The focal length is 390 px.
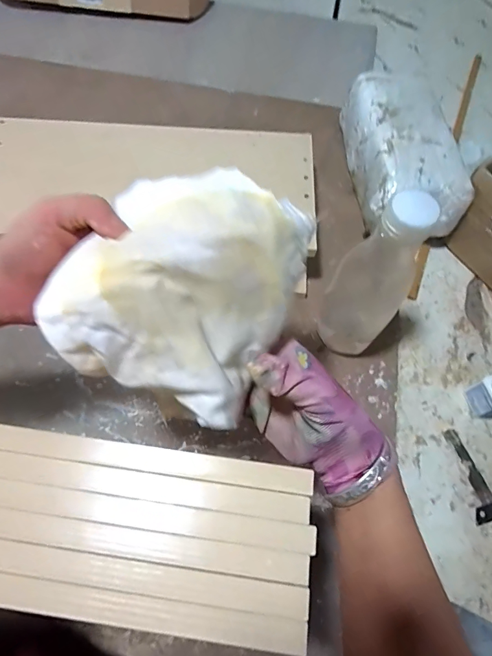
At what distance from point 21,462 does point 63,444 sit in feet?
0.09

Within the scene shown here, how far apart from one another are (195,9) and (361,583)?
0.96 metres

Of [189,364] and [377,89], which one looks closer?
[189,364]

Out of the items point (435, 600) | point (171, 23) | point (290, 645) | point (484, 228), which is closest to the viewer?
point (290, 645)

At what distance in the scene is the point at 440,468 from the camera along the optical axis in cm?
45.4

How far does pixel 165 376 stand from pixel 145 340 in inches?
0.98

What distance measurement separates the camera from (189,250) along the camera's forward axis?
0.22m

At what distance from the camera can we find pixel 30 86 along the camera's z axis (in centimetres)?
71.2

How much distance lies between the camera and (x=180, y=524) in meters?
0.23

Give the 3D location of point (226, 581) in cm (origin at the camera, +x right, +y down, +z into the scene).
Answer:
(-1.1, 14.0, 21.6)

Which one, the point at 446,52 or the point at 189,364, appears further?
the point at 446,52

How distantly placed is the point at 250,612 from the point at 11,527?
0.14 m

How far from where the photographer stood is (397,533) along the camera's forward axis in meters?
0.26

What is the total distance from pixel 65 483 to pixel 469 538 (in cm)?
41.5

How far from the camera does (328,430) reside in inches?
10.17

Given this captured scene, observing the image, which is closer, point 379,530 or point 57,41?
point 379,530

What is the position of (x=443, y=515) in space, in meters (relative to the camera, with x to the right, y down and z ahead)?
(0.216, 0.206, 0.430)

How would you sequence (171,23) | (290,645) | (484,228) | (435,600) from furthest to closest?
(171,23) → (484,228) → (435,600) → (290,645)

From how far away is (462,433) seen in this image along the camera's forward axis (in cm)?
47.1

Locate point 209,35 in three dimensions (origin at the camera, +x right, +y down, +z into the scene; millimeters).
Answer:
(-73, -584, 785)

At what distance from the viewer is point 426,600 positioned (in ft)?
0.77

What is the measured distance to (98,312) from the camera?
0.22m

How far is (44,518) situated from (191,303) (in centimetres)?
15.1
